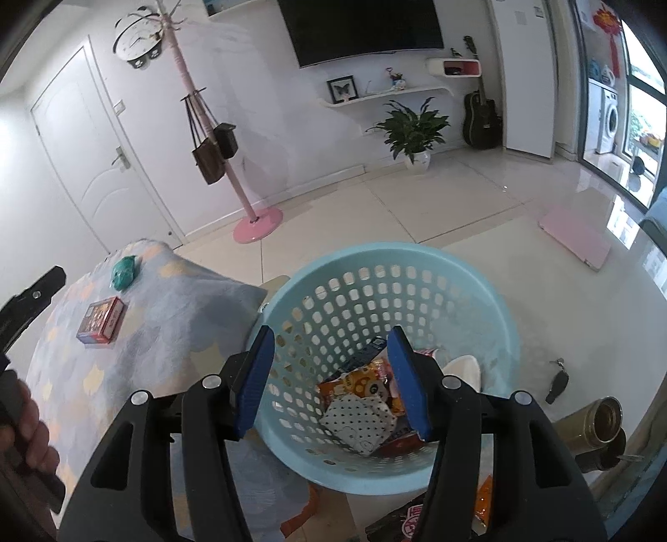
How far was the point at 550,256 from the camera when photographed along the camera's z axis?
0.48 meters

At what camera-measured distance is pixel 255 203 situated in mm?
1815

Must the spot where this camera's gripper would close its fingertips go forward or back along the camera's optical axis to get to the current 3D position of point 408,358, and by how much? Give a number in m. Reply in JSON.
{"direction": "back", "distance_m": 0.036}

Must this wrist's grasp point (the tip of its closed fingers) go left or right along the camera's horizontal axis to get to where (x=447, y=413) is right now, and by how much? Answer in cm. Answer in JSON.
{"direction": "right", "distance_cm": 3.4}

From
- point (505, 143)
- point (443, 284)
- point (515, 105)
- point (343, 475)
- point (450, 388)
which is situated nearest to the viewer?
point (450, 388)

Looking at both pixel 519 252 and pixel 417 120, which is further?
pixel 417 120

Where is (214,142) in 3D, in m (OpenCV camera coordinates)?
(-0.662, -0.718, 1.206)

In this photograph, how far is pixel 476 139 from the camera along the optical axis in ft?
5.43

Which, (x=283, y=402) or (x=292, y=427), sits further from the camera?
(x=283, y=402)

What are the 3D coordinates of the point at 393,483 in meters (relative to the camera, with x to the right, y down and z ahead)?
(0.043, 0.153, 0.133)

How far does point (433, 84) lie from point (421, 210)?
1056mm

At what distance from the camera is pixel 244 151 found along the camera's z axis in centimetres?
153.7

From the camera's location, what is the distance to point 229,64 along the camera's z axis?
110.0cm

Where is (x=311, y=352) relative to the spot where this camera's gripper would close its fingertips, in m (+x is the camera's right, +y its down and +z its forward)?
(-0.030, 0.074, 0.204)

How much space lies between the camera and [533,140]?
4.528 ft

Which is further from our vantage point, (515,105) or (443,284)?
(515,105)

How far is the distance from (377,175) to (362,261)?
1.62m

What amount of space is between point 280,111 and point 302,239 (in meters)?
0.87

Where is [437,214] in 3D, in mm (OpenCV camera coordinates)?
(574, -305, 1305)

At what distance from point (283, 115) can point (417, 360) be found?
5.695 ft

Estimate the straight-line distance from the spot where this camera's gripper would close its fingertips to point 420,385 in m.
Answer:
0.06

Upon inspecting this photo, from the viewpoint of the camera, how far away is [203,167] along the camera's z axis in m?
1.21

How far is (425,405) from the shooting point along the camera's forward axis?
0.07m

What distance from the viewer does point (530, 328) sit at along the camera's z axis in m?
0.39

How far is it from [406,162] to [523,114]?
112.5 centimetres

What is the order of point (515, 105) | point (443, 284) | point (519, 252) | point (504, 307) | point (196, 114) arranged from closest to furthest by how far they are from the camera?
point (504, 307) → point (443, 284) → point (519, 252) → point (196, 114) → point (515, 105)

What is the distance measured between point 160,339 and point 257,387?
175 mm
